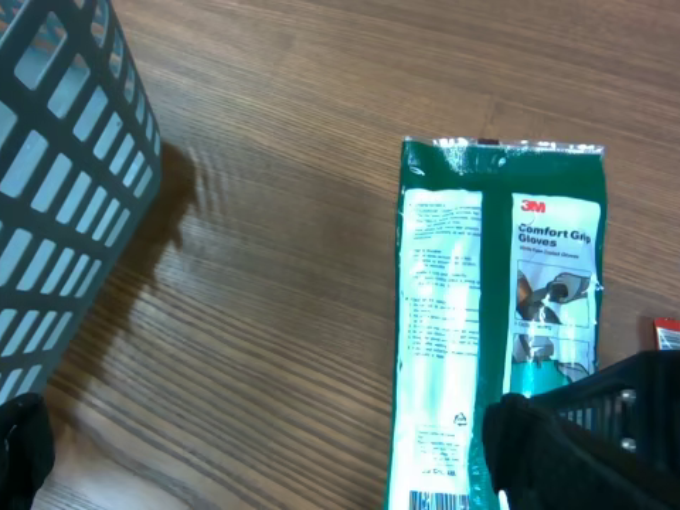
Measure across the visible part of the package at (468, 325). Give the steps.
Physical size ≈ 12.5 cm
Opposite edges: (397, 323), (597, 331)
Apparent size = √((597 - 397)² + (331 - 323)²) = 200 px
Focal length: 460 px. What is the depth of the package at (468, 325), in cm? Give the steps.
Depth = focal length × physical size / apparent size = 460 × 12.5 / 200 = 28.8 cm
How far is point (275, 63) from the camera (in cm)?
36.5
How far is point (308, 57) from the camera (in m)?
0.36
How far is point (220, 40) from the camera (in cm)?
37.3
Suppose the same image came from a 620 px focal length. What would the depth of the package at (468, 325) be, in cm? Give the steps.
Depth = focal length × physical size / apparent size = 620 × 12.5 / 200 = 38.8 cm
